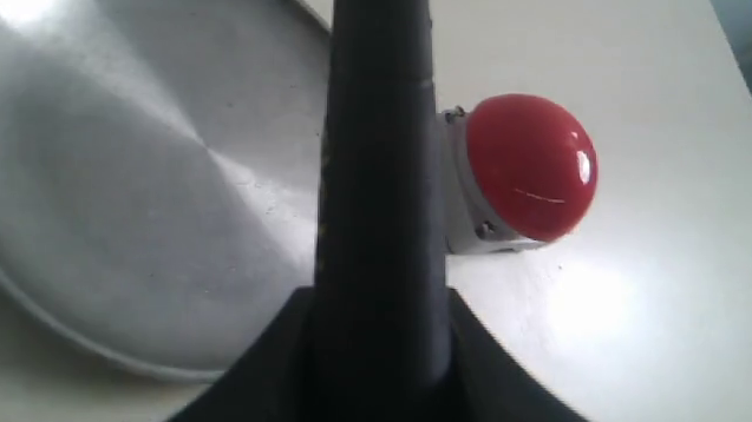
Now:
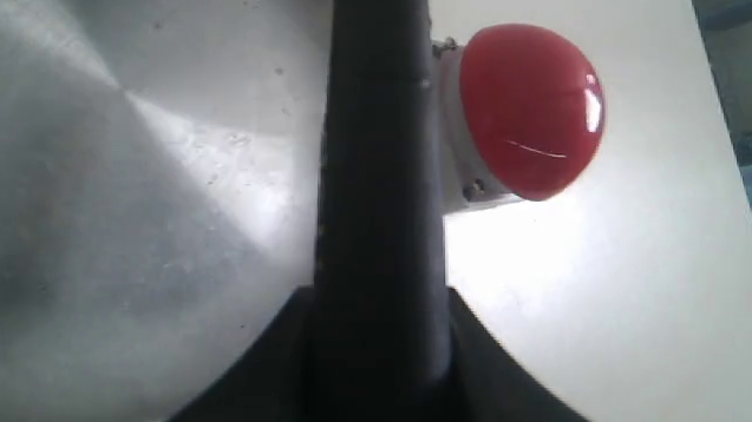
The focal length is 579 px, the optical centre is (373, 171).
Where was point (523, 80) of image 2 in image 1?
[520, 138]
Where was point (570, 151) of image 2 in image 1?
[568, 198]
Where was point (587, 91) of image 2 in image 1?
[578, 148]
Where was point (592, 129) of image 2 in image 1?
[585, 179]
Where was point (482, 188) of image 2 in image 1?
[491, 228]
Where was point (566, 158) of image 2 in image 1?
[564, 203]
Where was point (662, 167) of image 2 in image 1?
[710, 234]
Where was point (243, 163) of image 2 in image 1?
[291, 201]
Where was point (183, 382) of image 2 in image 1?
[239, 352]
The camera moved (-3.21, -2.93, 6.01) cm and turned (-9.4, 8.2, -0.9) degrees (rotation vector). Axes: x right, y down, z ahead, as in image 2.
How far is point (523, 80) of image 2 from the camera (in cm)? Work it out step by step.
Same point in image 1: (520, 138)
Lens distortion: small
Without the rotation = (520, 138) rotated by (9.4, -8.2, 0.9) degrees = (438, 45)
Disparity in x = 438 - 523 = -85 px
Pixels from centre = 438 - 373 = 65 px
Depth = (focal length * move right - pixels from centre * move ahead) / disparity = (579 * (-3.21) - 65 * 6.01) / (-85) = (-1858.59 - 390.65) / (-85) = -2249.24 / (-85) = 26.5 cm
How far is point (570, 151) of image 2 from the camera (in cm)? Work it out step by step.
Same point in image 1: (568, 198)
Lens distortion: small
Without the rotation = (568, 198) rotated by (9.4, -8.2, 0.9) degrees = (480, 106)
Disparity in x = 480 - 570 = -90 px
Pixels from centre = 480 - 373 = 107 px
Depth = (focal length * move right - pixels from centre * move ahead) / disparity = (579 * (-3.21) - 107 * 6.01) / (-90) = (-1858.59 - 643.07) / (-90) = -2501.66 / (-90) = 27.8 cm
